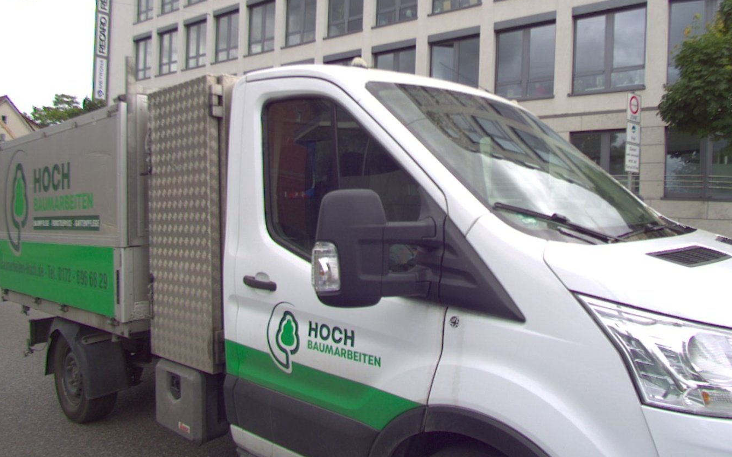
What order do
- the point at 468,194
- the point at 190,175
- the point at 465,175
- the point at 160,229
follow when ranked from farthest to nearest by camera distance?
1. the point at 465,175
2. the point at 468,194
3. the point at 160,229
4. the point at 190,175

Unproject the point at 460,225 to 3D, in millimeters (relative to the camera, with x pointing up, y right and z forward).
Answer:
(14, 482, 2749)

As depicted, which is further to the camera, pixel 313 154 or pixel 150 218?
pixel 150 218

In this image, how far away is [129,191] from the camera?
11.0ft

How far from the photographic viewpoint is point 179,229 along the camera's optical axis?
320 cm

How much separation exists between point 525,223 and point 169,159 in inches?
84.0

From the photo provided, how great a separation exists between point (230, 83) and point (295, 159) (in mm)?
756

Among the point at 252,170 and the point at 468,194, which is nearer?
the point at 252,170

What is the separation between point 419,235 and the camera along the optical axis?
8.29 feet

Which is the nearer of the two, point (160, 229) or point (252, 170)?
point (252, 170)

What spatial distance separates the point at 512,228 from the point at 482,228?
1.44ft

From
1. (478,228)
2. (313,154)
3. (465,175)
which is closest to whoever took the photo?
(478,228)

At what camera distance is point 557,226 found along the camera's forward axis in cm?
312

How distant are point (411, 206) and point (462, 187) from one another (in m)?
1.08

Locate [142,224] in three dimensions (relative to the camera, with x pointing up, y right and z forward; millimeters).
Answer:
(24, -1262, 3190)

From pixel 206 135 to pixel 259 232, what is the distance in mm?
597

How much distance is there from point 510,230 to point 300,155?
115cm

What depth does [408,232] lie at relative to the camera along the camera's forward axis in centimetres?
252

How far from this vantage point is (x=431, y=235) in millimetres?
2526

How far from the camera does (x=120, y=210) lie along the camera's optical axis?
3473 mm

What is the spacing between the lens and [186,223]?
3.22 meters

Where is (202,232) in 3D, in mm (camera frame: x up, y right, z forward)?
(-17, -960, 3304)

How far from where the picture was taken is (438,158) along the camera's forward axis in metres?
3.73
